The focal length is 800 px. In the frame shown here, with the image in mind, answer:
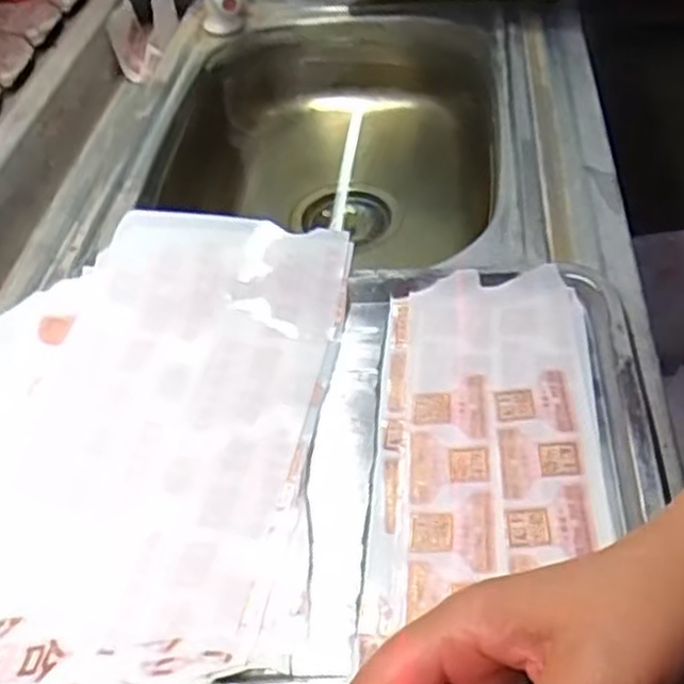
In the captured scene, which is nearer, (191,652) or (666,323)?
(191,652)

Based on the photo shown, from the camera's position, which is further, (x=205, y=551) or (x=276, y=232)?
(x=276, y=232)

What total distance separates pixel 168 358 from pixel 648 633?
36.3 cm

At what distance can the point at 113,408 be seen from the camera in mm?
497

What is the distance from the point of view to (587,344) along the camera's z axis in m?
0.478

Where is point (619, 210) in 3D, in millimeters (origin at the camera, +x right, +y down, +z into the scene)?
(204, -96, 569)

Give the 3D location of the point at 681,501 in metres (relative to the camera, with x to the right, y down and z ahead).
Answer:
(0.120, 0.056, 0.267)

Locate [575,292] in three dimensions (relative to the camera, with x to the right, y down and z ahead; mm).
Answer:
(152, -32, 501)

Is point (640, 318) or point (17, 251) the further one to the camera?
point (17, 251)

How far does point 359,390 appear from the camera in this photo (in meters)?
0.483

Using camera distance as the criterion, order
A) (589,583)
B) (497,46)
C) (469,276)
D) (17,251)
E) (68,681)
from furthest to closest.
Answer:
1. (497,46)
2. (17,251)
3. (469,276)
4. (68,681)
5. (589,583)

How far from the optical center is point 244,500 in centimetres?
43.0

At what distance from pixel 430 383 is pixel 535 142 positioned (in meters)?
0.262

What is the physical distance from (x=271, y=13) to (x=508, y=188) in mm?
399

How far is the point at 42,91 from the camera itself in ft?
2.371

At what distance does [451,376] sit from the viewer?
47.5 cm

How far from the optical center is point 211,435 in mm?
464

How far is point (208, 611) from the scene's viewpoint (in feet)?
1.271

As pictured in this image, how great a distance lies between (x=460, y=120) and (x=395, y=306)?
14.06 inches

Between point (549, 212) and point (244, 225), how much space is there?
0.716 feet

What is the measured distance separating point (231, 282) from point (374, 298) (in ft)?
0.311

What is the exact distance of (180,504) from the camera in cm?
43.3

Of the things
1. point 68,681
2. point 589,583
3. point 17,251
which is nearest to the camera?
point 589,583
